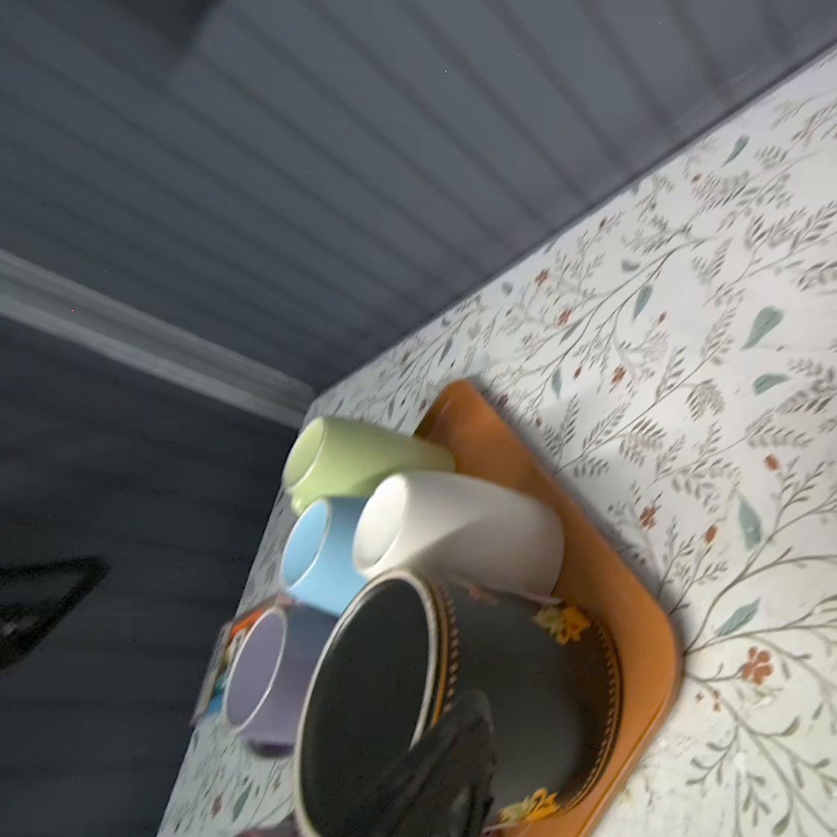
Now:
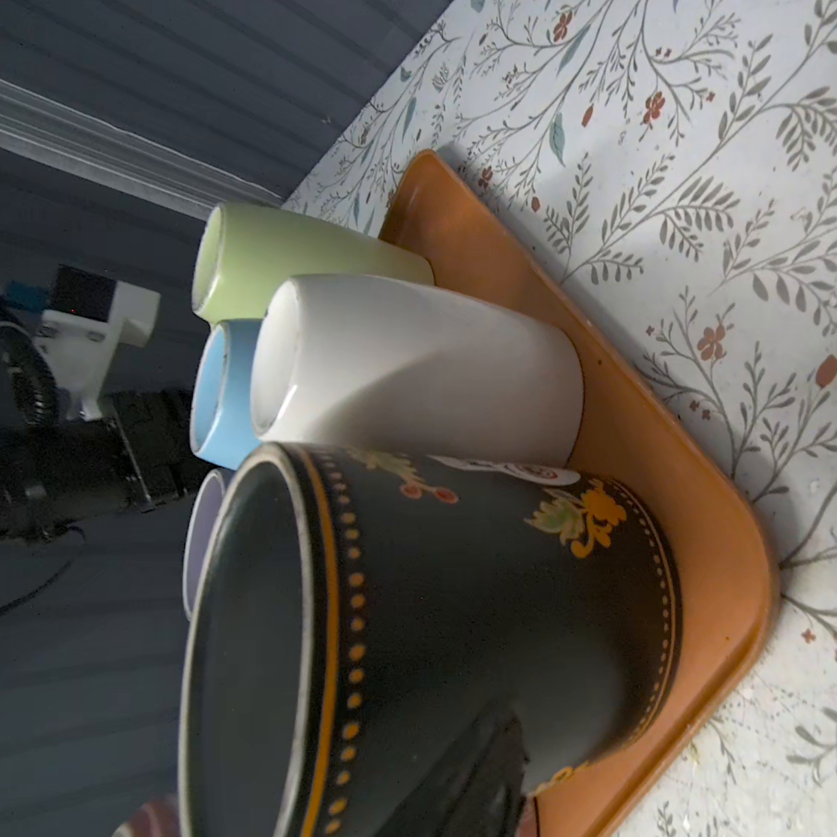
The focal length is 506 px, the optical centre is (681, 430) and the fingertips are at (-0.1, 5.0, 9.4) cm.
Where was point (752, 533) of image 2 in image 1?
[668, 633]
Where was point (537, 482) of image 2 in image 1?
[538, 600]
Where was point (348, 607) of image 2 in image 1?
[450, 657]
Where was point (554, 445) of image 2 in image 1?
[542, 583]
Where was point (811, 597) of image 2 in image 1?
[701, 672]
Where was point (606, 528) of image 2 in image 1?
[577, 630]
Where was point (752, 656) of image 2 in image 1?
[666, 716]
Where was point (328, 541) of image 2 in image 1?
[443, 622]
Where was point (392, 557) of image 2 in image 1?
[469, 633]
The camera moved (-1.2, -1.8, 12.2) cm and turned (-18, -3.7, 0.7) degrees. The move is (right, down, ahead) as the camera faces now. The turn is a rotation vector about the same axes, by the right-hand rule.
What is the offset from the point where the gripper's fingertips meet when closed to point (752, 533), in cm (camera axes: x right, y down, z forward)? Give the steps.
Same point in image 1: (668, 633)
Lens distortion: small, but non-square pixels can throw off triangulation
Estimated depth ≈ 15.3 cm
Right of the camera ≈ 2.2 cm
Down from the camera ≈ 2.9 cm
From the fingertips = (right, down, depth) − fingertips = (2.2, 2.9, 15.3) − (-0.1, 5.0, 9.4) = (2.3, -2.1, 5.9) cm
Between the fingers? no
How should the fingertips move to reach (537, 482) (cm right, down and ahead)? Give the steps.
Same point in image 1: (538, 600)
Lens distortion: small, but non-square pixels can throw off triangulation
Estimated depth ≈ 16.5 cm
Right of the camera = (x − centre x) × depth ÷ focal length = (537 − 681) × 16.5 ÷ 506 = -4.7 cm
Down from the camera = (y − centre y) × depth ÷ focal length = (482 − 430) × 16.5 ÷ 506 = 1.7 cm
From the fingertips = (right, down, depth) − fingertips = (-4.7, 1.7, 16.5) − (-0.1, 5.0, 9.4) = (-4.6, -3.3, 7.1) cm
Between the fingers? no
